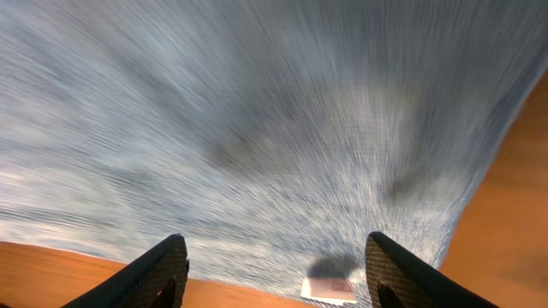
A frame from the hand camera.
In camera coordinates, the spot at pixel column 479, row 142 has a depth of 0.090 m.
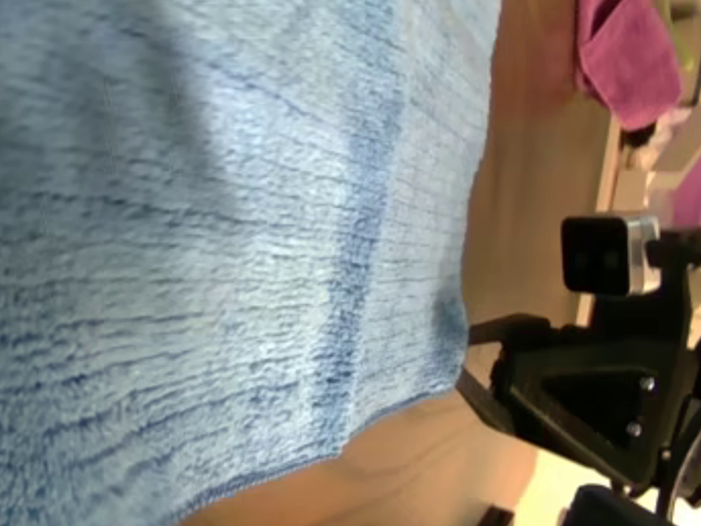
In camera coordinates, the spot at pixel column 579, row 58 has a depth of 0.651 m.
